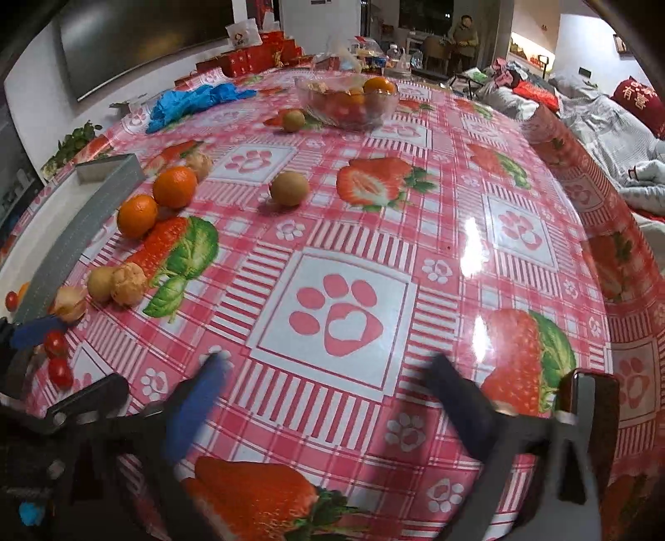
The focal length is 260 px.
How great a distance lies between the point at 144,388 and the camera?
0.11 m

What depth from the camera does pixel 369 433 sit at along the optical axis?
3.87 inches

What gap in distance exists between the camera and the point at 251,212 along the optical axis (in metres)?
0.17

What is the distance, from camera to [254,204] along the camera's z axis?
0.589 ft

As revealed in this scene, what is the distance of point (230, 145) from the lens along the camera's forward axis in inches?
9.45

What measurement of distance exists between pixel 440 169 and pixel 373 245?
127mm

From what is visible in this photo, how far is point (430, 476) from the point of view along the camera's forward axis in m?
0.08

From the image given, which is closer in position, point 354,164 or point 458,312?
point 458,312

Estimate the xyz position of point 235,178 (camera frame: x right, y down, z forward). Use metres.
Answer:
(-0.079, -0.092, 0.201)

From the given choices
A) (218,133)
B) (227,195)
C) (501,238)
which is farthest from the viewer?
(218,133)

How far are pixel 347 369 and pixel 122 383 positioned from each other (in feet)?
0.40

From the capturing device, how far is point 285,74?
0.45 metres

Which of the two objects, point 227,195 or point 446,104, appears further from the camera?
point 446,104

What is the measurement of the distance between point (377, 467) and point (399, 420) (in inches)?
0.96

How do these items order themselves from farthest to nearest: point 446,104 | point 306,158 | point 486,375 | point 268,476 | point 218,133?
1. point 446,104
2. point 218,133
3. point 306,158
4. point 486,375
5. point 268,476

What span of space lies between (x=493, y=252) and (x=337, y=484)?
0.17 m

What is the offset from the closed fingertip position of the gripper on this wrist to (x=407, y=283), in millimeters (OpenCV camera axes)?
(46, -37, 11)

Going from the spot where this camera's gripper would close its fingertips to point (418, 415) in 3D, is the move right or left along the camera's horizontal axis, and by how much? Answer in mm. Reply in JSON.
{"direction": "right", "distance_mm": 42}

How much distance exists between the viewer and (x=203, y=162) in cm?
19.0

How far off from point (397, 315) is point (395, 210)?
82mm

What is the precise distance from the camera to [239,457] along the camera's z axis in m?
0.09

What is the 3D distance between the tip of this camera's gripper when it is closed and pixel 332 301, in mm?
28

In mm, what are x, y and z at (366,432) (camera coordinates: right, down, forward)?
(18, 65, 98)

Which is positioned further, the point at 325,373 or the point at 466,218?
the point at 466,218

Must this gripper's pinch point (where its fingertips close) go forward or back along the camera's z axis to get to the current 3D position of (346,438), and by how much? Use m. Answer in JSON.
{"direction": "back", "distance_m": 0.032}

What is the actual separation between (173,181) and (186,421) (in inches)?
6.72

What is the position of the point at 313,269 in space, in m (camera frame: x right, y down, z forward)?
(-0.007, -0.009, 0.146)
